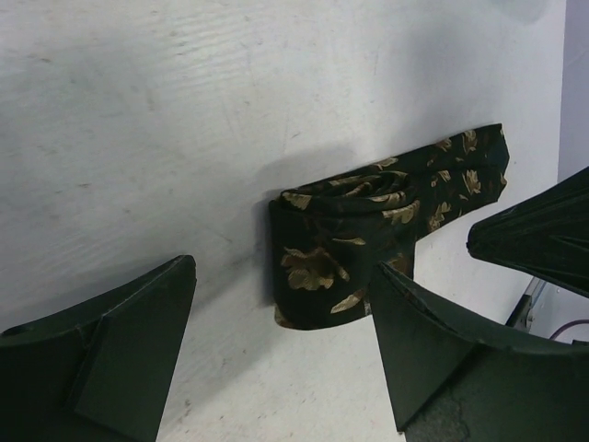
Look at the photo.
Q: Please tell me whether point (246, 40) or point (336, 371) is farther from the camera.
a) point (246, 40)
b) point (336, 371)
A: b
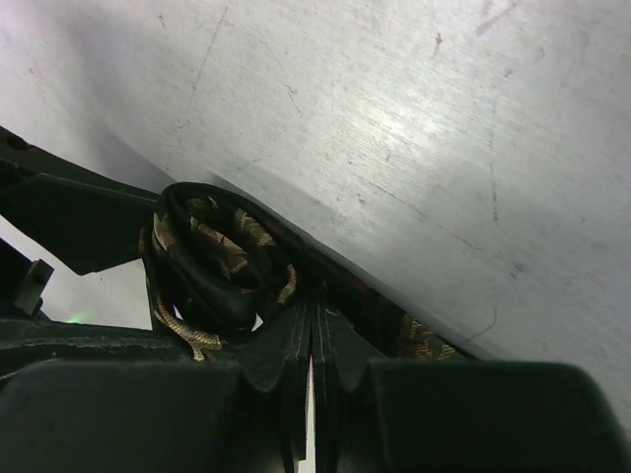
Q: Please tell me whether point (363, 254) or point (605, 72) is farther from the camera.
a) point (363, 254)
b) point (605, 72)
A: a
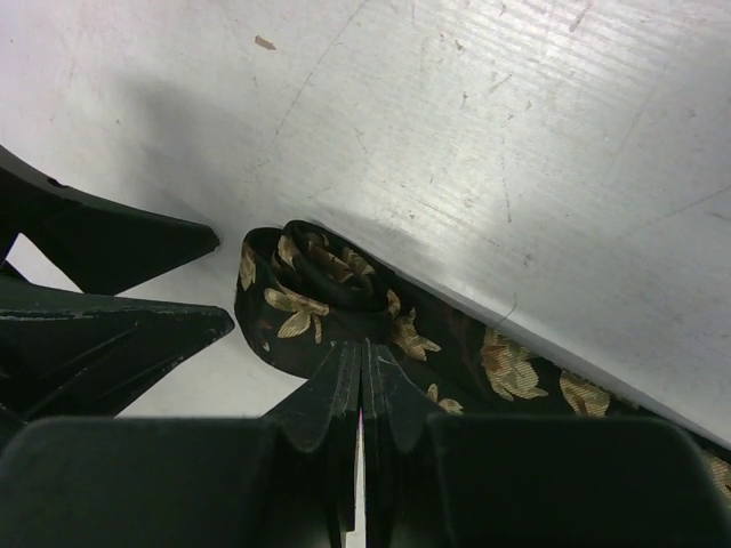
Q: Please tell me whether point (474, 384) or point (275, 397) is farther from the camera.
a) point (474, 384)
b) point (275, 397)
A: b
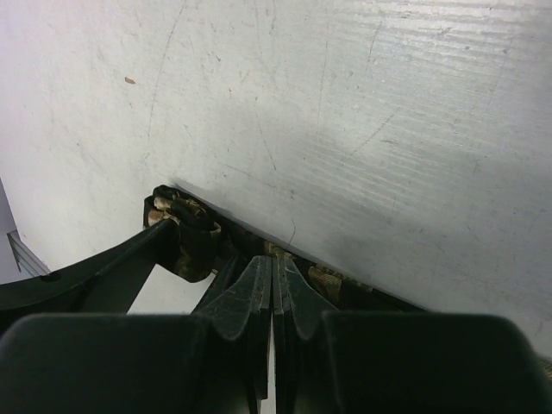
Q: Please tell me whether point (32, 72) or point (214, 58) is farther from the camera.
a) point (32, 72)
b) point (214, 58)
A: a
